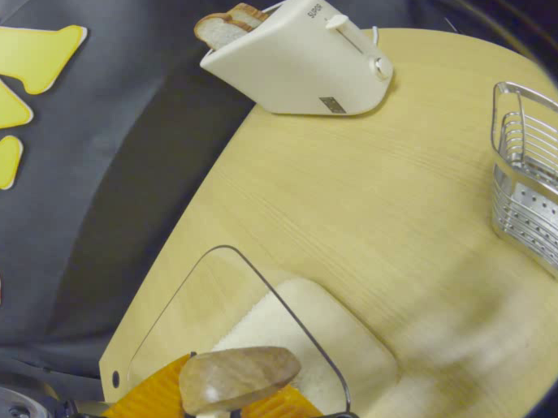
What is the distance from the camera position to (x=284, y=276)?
11.72 inches

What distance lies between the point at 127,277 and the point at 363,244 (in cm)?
54.2

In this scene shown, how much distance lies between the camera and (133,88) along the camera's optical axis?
0.341 m

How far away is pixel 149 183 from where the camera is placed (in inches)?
17.70

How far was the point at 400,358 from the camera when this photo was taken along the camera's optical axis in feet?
0.576

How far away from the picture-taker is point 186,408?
6.7 centimetres

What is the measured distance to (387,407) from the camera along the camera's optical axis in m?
0.153

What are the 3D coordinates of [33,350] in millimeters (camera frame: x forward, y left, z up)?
(463, 771, -488)

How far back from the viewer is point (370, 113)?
31.4 centimetres

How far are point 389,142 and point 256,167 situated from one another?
21.9 centimetres

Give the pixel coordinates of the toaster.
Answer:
(298, 59)

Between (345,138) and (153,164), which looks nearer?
(345,138)

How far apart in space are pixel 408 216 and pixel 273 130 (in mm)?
287

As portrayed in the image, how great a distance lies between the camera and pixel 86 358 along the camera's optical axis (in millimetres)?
590

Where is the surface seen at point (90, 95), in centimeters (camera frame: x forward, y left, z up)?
(31.0, 26.6, 22.5)

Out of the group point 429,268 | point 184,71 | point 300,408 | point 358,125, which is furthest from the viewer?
point 184,71

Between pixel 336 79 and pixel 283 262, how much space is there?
243 millimetres

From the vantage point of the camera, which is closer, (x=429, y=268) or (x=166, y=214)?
(x=429, y=268)
